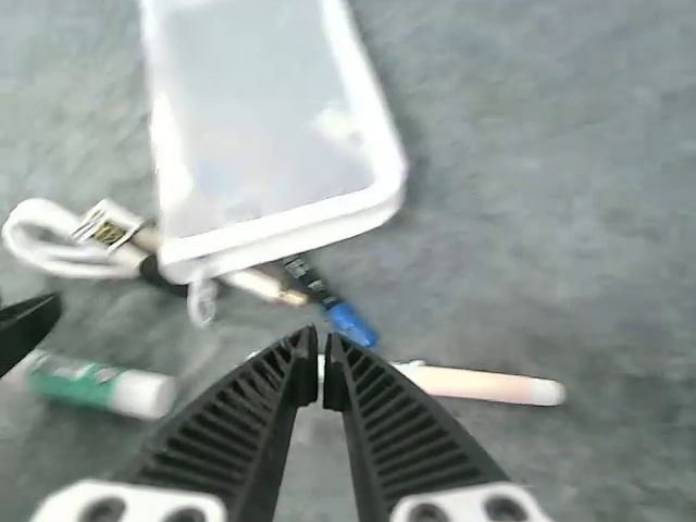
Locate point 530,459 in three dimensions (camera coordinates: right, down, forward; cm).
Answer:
(7.4, 8.5, 21.1)

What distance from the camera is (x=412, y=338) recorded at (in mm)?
235

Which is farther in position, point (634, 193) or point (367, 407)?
point (634, 193)

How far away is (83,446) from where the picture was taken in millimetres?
247

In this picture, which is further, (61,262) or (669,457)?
(61,262)

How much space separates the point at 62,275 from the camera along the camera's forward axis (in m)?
0.280

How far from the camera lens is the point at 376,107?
280 mm

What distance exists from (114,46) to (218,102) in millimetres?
102

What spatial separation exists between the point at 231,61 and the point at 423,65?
0.401 ft

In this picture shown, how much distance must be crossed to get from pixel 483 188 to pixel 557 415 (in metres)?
0.114

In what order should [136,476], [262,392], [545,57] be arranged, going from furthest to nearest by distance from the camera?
[545,57] → [262,392] → [136,476]

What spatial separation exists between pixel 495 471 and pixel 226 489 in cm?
4.5

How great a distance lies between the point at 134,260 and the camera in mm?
273

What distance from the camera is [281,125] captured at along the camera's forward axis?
11.30 inches

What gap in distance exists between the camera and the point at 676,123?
0.819ft

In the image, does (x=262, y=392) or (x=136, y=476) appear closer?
(x=136, y=476)

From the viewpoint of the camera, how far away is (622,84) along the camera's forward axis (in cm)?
26.2

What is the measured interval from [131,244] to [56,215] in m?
0.053

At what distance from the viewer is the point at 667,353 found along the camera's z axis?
0.706 feet

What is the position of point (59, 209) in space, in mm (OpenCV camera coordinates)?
(-176, -31, 292)

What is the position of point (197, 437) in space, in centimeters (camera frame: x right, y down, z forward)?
(-3.0, 3.3, 9.2)

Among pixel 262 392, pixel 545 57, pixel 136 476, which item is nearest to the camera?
pixel 136 476

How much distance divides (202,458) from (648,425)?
0.196m
